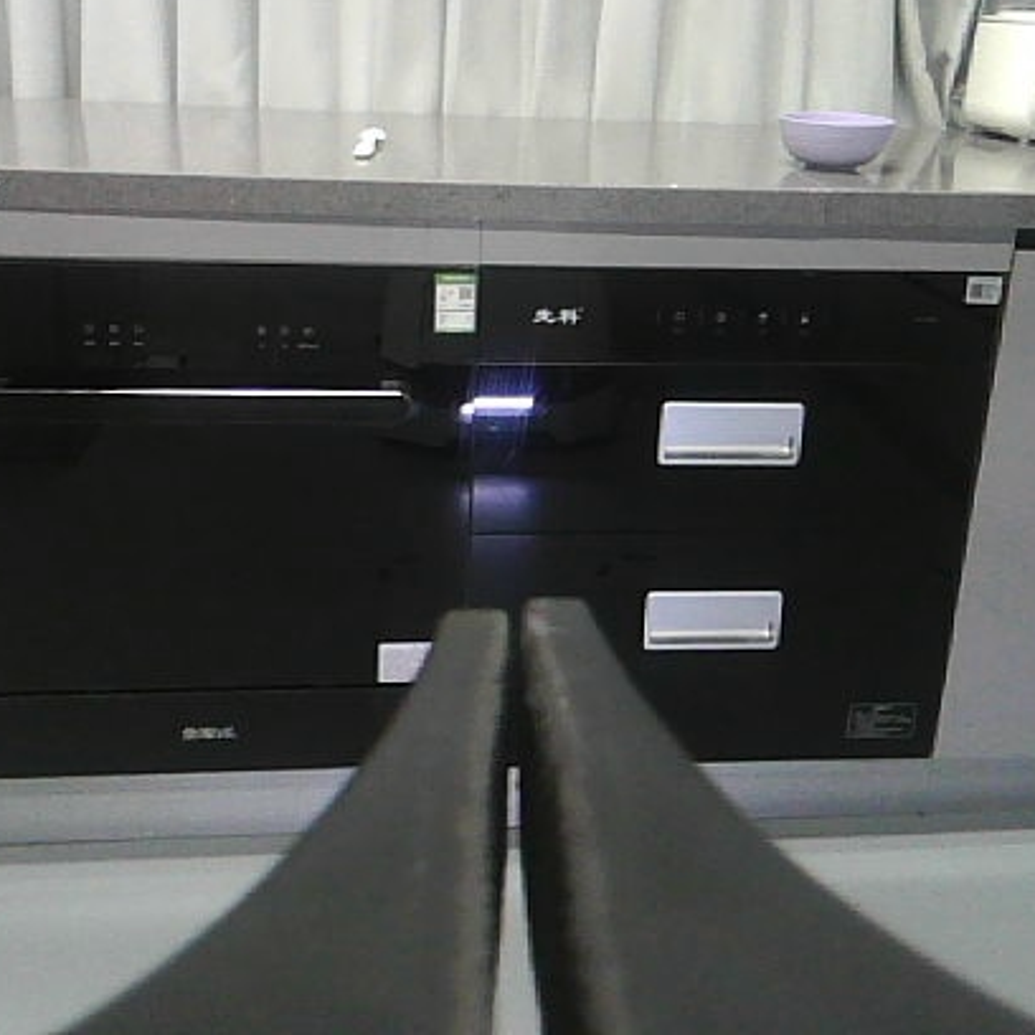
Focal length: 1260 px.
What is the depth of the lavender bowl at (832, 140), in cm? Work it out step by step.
Physical size ≈ 11.1 cm
Edge pixels: (785, 140), (886, 140)
Apparent size = 886 − 785 = 101 px
Depth = focal length × physical size ÷ apparent size = 1260 × 11.1 ÷ 101 = 138.5 cm
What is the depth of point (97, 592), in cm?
138.9
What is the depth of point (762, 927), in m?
0.07
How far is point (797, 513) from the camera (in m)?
1.43
